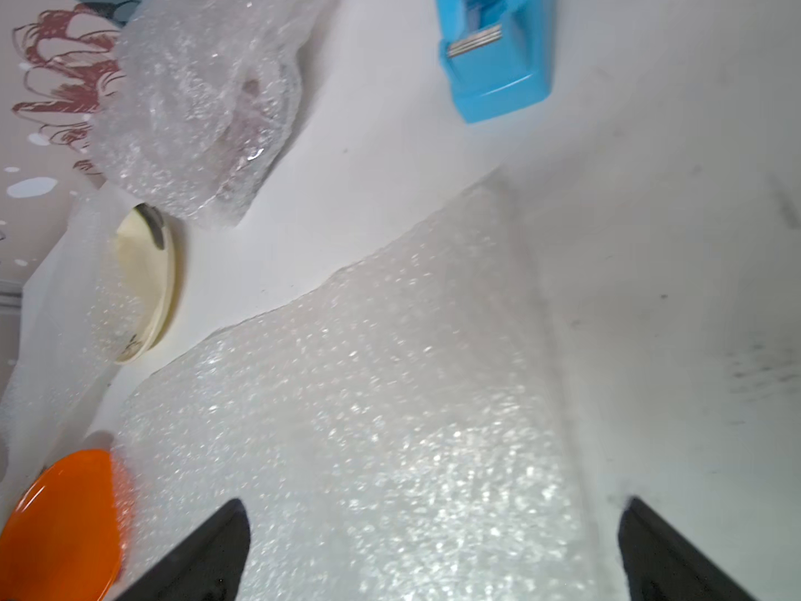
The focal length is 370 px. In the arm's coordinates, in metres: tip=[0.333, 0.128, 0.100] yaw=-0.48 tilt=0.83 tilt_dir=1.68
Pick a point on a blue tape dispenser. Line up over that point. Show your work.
Blue tape dispenser: pixel (501, 19)
Where the gripper would land: (536, 461)
Gap right in the image ≈ 0.007 m (measured in the arm's xy plane; from this camera angle, the point appears left of the landing spot)
Gap up in the image ≈ 0.176 m
Image right, in the arm's axes = (cos(yaw), sin(yaw)) = (cos(-0.48), sin(-0.48)) = (0.887, -0.462)
Image up, in the arm's axes = (-sin(yaw), cos(yaw)) = (0.462, 0.887)
Move = gap right × image right + gap up × image up = 0.007 × (0.887, -0.462) + 0.176 × (0.462, 0.887) = (0.088, 0.153) m
Goal = tip + move = (0.333, 0.128) + (0.088, 0.153) = (0.421, 0.281) m
Length of the move = √(0.088² + 0.153²) = 0.177 m
Already lined up (within 0.02 m)? 0.177 ≥ 0.02, so no
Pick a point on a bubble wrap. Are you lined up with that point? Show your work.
Bubble wrap: pixel (191, 132)
Where the gripper would land: (536, 461)
Gap right in the image ≈ -0.217 m
Gap up in the image ≈ 0.193 m
Image right, in the arm's axes = (cos(yaw), sin(yaw)) = (cos(-0.48), sin(-0.48)) = (0.887, -0.462)
Image up, in the arm's axes = (-sin(yaw), cos(yaw)) = (0.462, 0.887)
Move = gap right × image right + gap up × image up = -0.217 × (0.887, -0.462) + 0.193 × (0.462, 0.887) = (-0.103, 0.271) m
Goal = tip + move = (0.333, 0.128) + (-0.103, 0.271) = (0.230, 0.399) m
Length of the move = √((-0.103)² + 0.271²) = 0.290 m
Lined up (within 0.02 m)? 0.290 ≥ 0.02, so no
